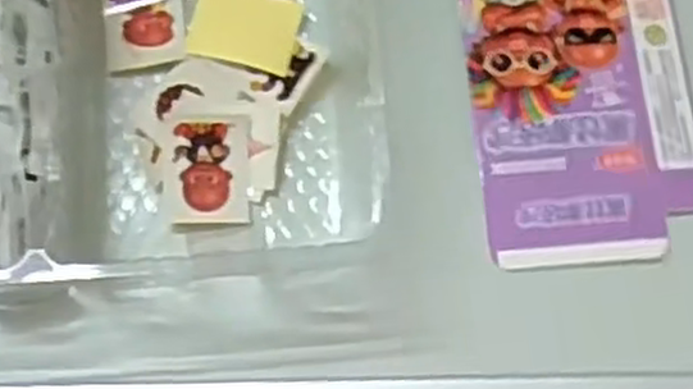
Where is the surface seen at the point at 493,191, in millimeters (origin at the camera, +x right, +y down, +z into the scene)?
(53, -1, 352)

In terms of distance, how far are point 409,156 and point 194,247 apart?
0.275 ft

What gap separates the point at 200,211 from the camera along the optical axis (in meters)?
0.346

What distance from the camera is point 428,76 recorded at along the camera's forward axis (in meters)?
0.365

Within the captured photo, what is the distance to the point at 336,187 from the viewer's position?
35.2 cm

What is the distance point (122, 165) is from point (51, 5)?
0.063 metres

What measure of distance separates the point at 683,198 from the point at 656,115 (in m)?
0.033

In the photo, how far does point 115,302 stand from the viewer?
34.2 centimetres

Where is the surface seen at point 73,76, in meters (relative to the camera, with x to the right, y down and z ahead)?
(-0.099, -0.043, 0.354)

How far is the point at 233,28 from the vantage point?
0.364 m

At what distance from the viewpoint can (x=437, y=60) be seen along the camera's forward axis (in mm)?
366

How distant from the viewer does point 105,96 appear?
14.25 inches

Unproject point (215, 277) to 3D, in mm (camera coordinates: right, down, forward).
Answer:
(-45, 29, 341)

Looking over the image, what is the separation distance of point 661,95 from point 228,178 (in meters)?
0.165

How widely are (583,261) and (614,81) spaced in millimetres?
71

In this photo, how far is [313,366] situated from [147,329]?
0.191ft

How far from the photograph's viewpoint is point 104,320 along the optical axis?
0.340m

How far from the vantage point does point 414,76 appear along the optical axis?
1.196 feet
